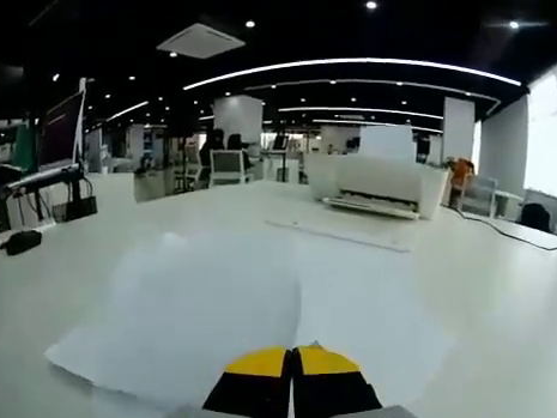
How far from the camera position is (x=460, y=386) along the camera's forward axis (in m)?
0.118

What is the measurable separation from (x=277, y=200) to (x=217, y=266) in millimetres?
447

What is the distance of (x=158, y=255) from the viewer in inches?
13.62

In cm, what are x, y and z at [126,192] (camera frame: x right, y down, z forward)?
(-128.7, -16.9, 186.6)

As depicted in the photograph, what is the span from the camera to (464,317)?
7.85 inches

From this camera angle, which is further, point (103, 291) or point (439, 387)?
point (103, 291)

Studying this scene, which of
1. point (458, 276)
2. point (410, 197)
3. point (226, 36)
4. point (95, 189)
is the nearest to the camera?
point (458, 276)

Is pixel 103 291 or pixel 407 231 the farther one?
pixel 407 231

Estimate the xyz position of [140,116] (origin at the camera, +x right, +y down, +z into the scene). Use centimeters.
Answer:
(-330.7, -228.4, 516.3)

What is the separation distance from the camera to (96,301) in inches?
8.54

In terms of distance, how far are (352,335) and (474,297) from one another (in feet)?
0.621

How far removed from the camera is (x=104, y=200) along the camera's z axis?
5.677 ft

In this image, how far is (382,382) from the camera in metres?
0.139

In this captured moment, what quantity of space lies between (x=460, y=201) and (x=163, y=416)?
319.6 centimetres

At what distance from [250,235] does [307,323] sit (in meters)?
0.257

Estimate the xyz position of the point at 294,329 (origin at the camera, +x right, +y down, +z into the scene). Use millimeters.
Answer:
(13, 106, 205)

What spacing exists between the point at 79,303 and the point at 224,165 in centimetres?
304.3

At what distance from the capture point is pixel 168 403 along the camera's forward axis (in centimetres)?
11.7

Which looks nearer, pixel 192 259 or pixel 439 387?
pixel 439 387

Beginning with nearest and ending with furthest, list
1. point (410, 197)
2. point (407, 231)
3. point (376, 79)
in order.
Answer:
1. point (407, 231)
2. point (410, 197)
3. point (376, 79)

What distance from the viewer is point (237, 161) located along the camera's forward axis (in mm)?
3088

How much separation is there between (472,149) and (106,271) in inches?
240.97

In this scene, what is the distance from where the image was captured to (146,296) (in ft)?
0.787
